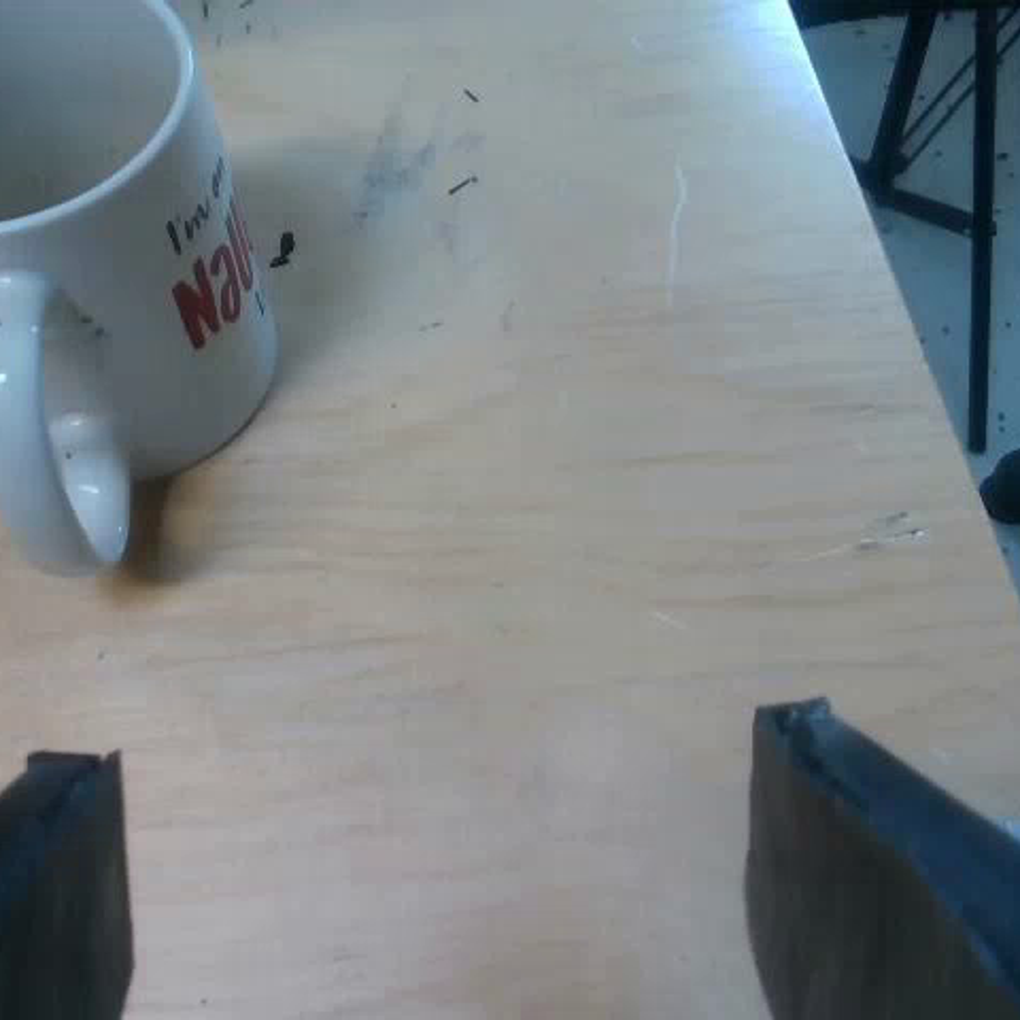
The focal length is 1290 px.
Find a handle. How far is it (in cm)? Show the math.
Location: (52, 466)
Edge pixels: (7, 272), (74, 575)
Apparent size = √((74 - 7)² + (575 - 272)²) = 310 px
Actual size ≈ 6.7 cm
Depth = focal length · actual size / apparent size = 1290 · 6.7 / 310 = 27.9 cm
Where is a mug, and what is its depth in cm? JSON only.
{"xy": [24, 154], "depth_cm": 33.5}
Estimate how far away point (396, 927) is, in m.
0.276
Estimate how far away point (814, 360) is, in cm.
34.1
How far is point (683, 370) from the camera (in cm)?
34.3
